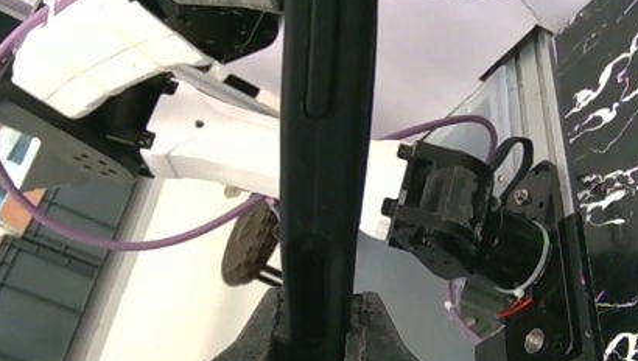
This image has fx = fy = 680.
If you measured from the camera, would the point at <478, 86> or the point at <570, 94> be closer? Answer: the point at <570, 94>
camera to the point at <534, 343> distance pls
(Unit: centimeters) Answer: 51 cm
Is the gap between the camera and the point at <83, 347> smaller than 100 cm? Reply YES or NO. Answer: NO
